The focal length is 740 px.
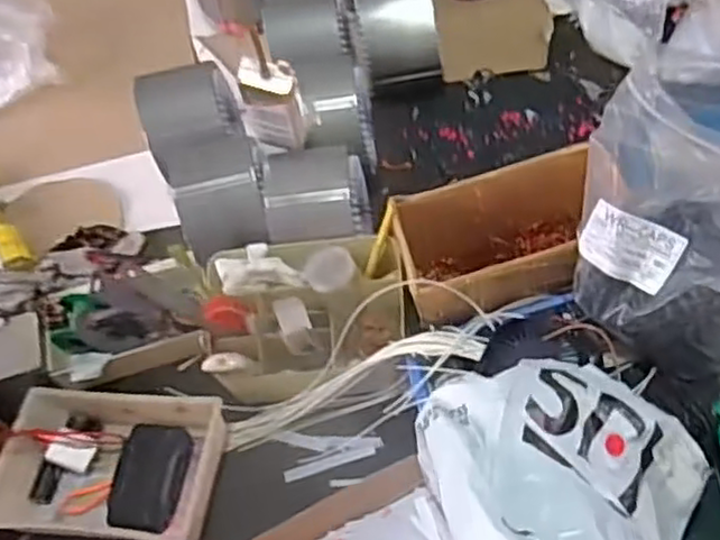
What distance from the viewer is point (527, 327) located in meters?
0.758

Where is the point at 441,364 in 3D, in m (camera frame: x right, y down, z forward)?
(0.093, 0.106, 0.806)

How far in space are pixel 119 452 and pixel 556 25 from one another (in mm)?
943

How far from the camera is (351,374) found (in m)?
0.857

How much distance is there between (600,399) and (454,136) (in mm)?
616

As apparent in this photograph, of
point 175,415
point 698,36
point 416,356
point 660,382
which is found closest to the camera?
point 660,382

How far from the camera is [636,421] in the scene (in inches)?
25.36

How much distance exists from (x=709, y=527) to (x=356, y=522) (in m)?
0.388

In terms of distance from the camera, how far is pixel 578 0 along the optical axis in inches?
49.32

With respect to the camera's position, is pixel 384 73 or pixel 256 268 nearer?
pixel 256 268

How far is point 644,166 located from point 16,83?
3.428ft

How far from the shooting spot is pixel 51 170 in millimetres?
1287

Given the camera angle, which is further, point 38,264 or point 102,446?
point 38,264

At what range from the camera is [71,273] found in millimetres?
1118

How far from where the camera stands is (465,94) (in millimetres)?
1207

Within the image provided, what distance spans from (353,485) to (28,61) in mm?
897

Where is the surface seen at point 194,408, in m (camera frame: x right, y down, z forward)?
(-0.187, 0.168, 0.898)

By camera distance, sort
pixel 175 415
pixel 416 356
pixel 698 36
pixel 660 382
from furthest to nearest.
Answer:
pixel 698 36 → pixel 175 415 → pixel 416 356 → pixel 660 382

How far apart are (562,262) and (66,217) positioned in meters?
0.783

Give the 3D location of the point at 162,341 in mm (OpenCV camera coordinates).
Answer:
(-241, 99, 993)

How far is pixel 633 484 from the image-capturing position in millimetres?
619

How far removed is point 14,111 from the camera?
4.376 ft

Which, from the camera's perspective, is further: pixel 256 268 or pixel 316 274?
pixel 256 268
